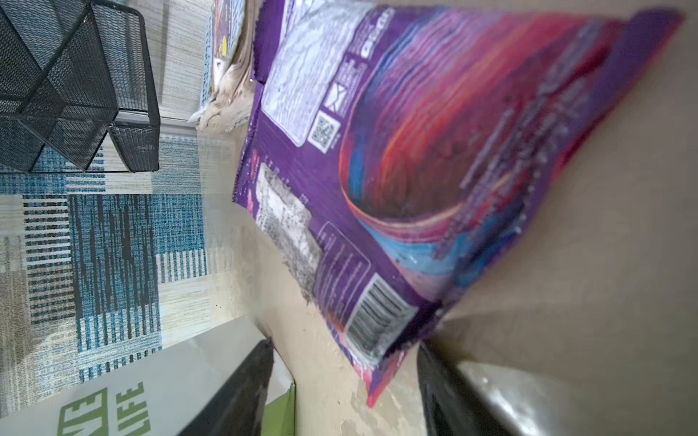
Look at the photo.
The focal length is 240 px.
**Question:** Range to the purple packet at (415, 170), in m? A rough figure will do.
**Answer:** approximately 0.07 m

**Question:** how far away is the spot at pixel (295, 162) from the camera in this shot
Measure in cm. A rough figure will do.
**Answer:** approximately 11 cm

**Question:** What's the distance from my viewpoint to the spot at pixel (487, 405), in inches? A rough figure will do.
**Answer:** approximately 3 in

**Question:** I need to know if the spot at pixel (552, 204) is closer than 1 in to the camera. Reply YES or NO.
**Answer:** NO

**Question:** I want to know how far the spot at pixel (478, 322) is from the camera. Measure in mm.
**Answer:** approximately 80 mm

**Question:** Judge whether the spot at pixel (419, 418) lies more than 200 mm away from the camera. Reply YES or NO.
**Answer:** NO

